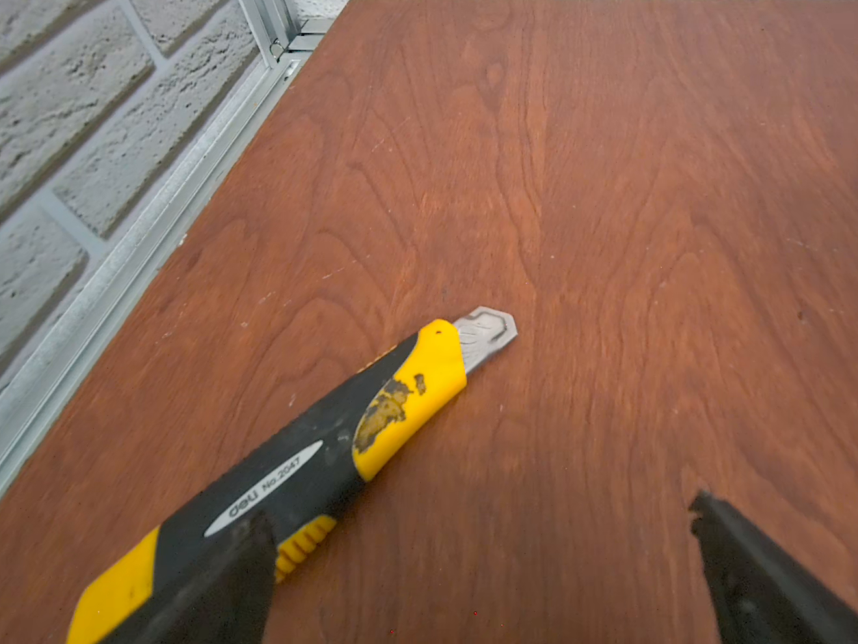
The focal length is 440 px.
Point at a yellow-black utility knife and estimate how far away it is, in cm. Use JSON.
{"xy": [311, 467], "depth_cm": 13.9}
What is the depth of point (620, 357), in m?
0.178
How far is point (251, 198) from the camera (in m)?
0.249
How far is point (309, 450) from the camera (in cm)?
14.3
